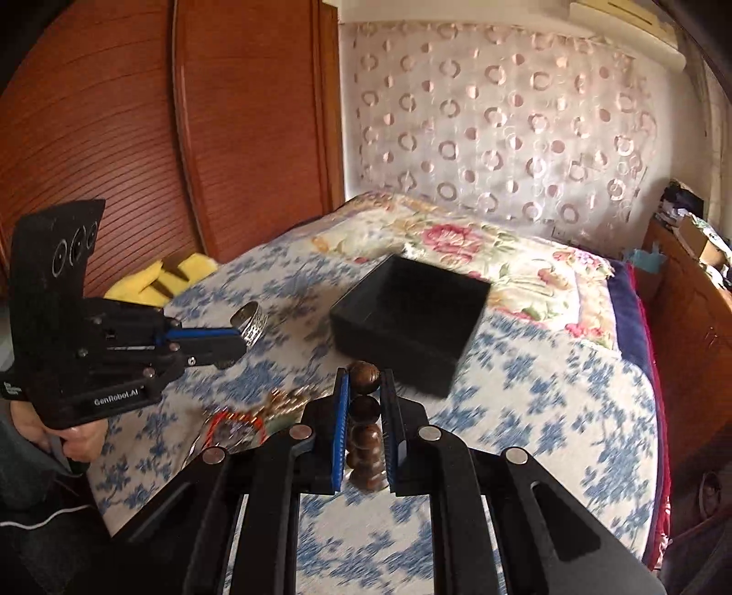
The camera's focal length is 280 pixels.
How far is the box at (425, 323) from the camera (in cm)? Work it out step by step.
Physical size ≈ 13.7 cm
Endpoints: (350, 289), (470, 344)
Size in the image = √((470 − 350)² + (344 − 289)²) = 132 px
Distance from the camera = focal length × physical size / size in the image = 280 × 13.7 / 132 = 29.1 cm
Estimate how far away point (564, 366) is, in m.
0.26
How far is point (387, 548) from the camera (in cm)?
14.4
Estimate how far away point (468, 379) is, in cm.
25.8
